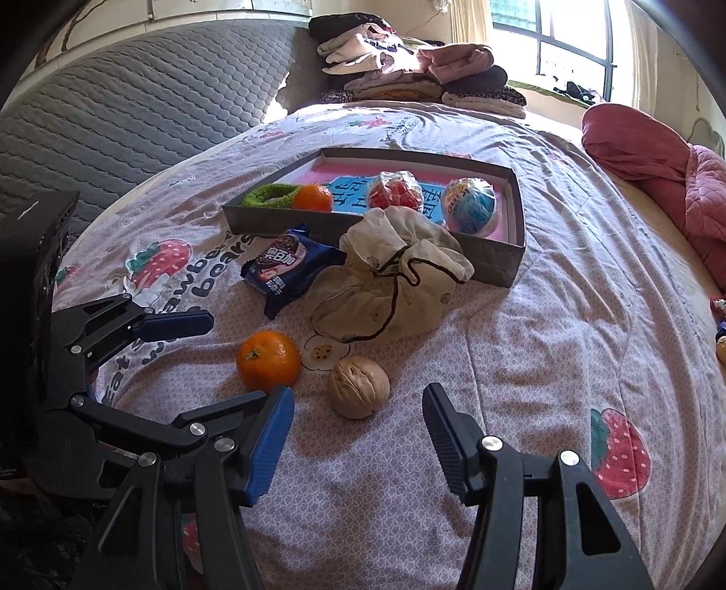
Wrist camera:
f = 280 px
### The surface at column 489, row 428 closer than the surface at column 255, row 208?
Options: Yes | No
Yes

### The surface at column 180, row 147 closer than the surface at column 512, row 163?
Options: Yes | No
No

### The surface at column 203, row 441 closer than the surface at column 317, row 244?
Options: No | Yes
Yes

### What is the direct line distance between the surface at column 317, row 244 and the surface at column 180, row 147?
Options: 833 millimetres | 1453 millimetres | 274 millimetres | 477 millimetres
833 millimetres

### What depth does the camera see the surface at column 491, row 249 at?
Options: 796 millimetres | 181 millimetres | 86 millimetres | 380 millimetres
181 millimetres

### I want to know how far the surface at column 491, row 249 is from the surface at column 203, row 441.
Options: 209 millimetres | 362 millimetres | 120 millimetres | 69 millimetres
209 millimetres

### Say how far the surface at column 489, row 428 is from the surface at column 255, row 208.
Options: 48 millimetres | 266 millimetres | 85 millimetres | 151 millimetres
266 millimetres

